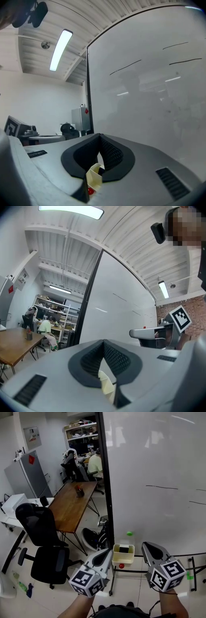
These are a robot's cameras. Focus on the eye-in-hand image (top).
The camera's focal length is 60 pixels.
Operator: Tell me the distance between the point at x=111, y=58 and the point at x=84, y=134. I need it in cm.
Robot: 158 cm
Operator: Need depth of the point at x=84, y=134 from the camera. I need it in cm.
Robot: 138 cm
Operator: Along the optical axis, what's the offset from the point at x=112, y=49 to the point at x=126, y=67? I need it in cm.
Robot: -5 cm
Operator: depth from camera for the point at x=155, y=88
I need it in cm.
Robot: 14 cm
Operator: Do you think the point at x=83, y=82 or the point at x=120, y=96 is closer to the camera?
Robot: The point at x=120, y=96
